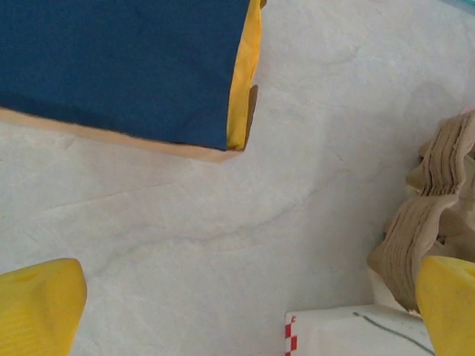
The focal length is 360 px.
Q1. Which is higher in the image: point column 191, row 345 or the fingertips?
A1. the fingertips

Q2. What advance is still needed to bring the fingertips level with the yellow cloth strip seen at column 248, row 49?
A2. 263 millimeters

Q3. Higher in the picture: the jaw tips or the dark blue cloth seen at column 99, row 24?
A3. the dark blue cloth seen at column 99, row 24

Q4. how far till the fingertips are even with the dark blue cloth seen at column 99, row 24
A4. 220 millimeters

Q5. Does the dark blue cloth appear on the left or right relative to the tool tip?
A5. left

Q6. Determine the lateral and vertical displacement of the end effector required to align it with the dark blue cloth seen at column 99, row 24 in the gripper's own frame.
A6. left 115 millimeters, up 33 millimeters

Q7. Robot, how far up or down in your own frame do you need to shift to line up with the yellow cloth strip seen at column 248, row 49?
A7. up 4 millimeters

